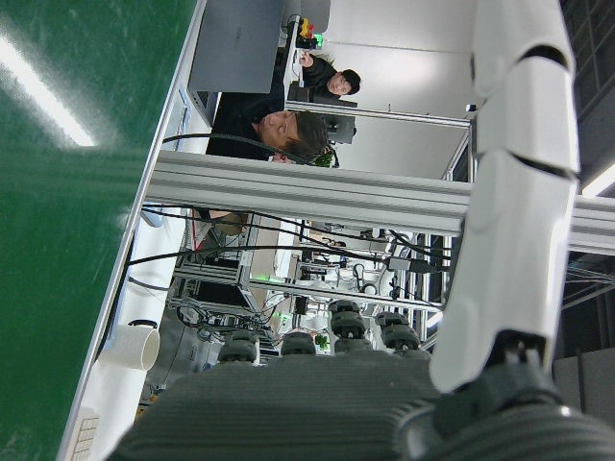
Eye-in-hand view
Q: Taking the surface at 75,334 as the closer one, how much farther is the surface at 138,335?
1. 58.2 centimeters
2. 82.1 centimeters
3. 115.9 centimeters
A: 1
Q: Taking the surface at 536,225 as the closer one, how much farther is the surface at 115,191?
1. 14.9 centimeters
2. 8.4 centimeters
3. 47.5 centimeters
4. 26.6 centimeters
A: 4
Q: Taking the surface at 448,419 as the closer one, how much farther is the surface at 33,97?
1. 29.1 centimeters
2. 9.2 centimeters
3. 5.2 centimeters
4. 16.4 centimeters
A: 4
